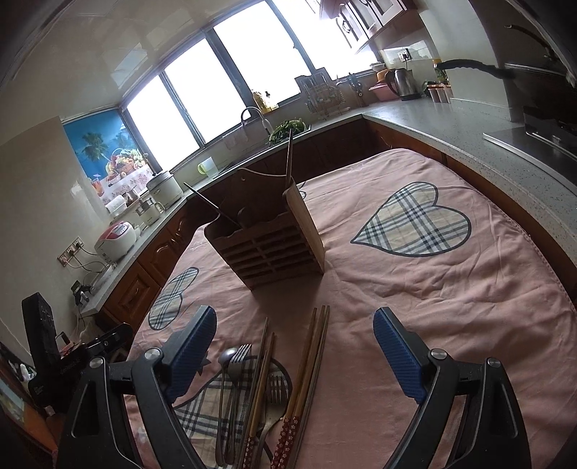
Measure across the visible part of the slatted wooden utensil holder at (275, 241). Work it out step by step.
Real span ≈ 18.8 cm
Opposite edges: (243, 168), (275, 281)
Apparent span = √((275 − 243)² + (281 − 168)²) = 117 px
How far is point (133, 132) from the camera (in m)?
1.844
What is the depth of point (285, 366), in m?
0.239
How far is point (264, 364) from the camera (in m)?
0.248
